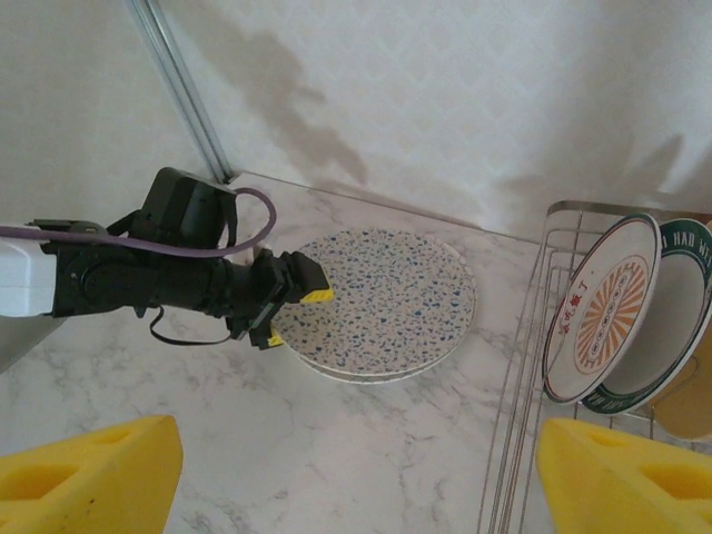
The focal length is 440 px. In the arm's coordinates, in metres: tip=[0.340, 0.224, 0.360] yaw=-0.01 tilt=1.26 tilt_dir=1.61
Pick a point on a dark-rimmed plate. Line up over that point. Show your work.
Dark-rimmed plate: pixel (681, 335)
Where the gripper would land: below the image
Error right in the image ≈ 0.198 m
Error up in the image ≈ 0.150 m
Image right, in the arm's axes = (cos(yaw), sin(yaw)) = (cos(-0.01), sin(-0.01)) = (1.000, -0.010)
Image up, in the arm's axes = (-sin(yaw), cos(yaw)) = (0.010, 1.000)
Move = error right × image right + error up × image up = 0.198 × (1.000, -0.010) + 0.150 × (0.010, 1.000) = (0.200, 0.148) m
New position = tip + move = (0.340, 0.224) + (0.200, 0.148) = (0.540, 0.372) m
Length of the move = √(0.200² + 0.148²) = 0.249 m
Already lined up (within 0.02 m)? 0.249 ≥ 0.02, so no
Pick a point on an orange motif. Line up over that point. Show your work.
Orange motif: pixel (601, 306)
Where the gripper would land: below the image
Error right in the image ≈ 0.184 m
Error up in the image ≈ 0.228 m
Image right, in the arm's axes = (cos(yaw), sin(yaw)) = (cos(-0.01), sin(-0.01)) = (1.000, -0.010)
Image up, in the arm's axes = (-sin(yaw), cos(yaw)) = (0.010, 1.000)
Move = error right × image right + error up × image up = 0.184 × (1.000, -0.010) + 0.228 × (0.010, 1.000) = (0.186, 0.226) m
New position = tip + move = (0.340, 0.224) + (0.186, 0.226) = (0.526, 0.450) m
Length of the move = √(0.186² + 0.226²) = 0.293 m
Already lined up (within 0.02 m)? 0.293 ≥ 0.02, so no
